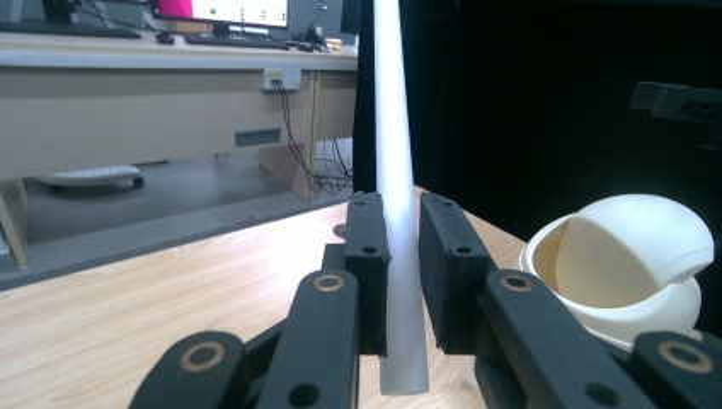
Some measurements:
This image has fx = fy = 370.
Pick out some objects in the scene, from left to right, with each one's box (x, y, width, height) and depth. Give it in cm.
black keyboard: [0, 20, 141, 19]; 126.4 cm
white desk: [0, 34, 356, 230]; 117.0 cm
black computer mouse: [155, 32, 20, 12]; 137.9 cm
black keyboard: [184, 34, 105, 15]; 156.2 cm
white power outlet: [261, 68, 23, 22]; 151.4 cm
white power outlet: [283, 68, 18, 22]; 157.3 cm

